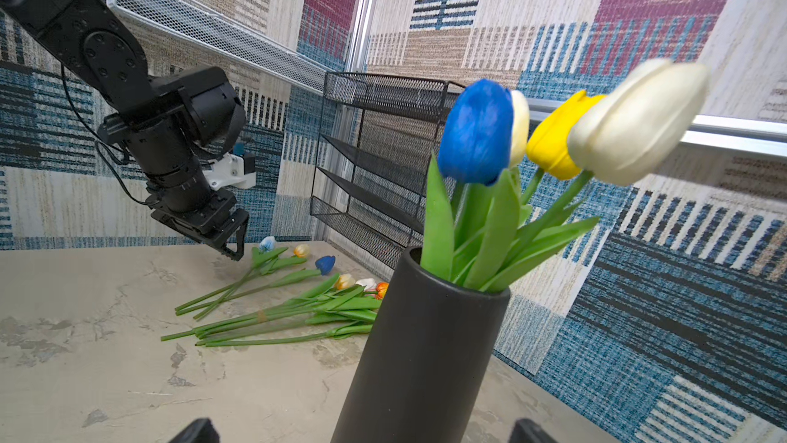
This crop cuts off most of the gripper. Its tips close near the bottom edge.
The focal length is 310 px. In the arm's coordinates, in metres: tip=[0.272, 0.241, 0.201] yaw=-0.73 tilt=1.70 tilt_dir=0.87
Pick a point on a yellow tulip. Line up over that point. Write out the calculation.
Yellow tulip: at (547, 143)
Spot straight below the gripper: below the picture
Offset right in the picture ~ 0.083 m
Offset up in the picture ~ 0.112 m
Picture right, in the arm's axes = (cos(yaw), sin(yaw)) = (cos(-0.73), sin(-0.73)) = (0.745, -0.667)
Picture up, in the arm's axes = (-sin(yaw), cos(yaw)) = (0.667, 0.745)
Move = offset right * picture right + offset up * picture up = 0.083 * (0.745, -0.667) + 0.112 * (0.667, 0.745) = (0.137, 0.028) m
Target = tip + move = (0.272, 0.241) + (0.137, 0.028) = (0.409, 0.269) m
Length of the move = sqrt(0.137**2 + 0.028**2) = 0.140 m
Already lined up (within 0.02 m)? 0.140 >= 0.02, so no
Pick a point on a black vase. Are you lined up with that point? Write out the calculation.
Black vase: at (414, 389)
Spot straight below the gripper: below the picture
Offset right in the picture ~ 0.043 m
Offset up in the picture ~ 0.079 m
Picture right, in the arm's axes = (cos(yaw), sin(yaw)) = (cos(-0.73), sin(-0.73)) = (0.745, -0.667)
Picture up, in the arm's axes = (-sin(yaw), cos(yaw)) = (0.667, 0.745)
Move = offset right * picture right + offset up * picture up = 0.043 * (0.745, -0.667) + 0.079 * (0.667, 0.745) = (0.085, 0.030) m
Target = tip + move = (0.272, 0.241) + (0.085, 0.030) = (0.357, 0.271) m
Length of the move = sqrt(0.085**2 + 0.030**2) = 0.090 m
Lined up (within 0.02 m)? 0.090 >= 0.02, so no
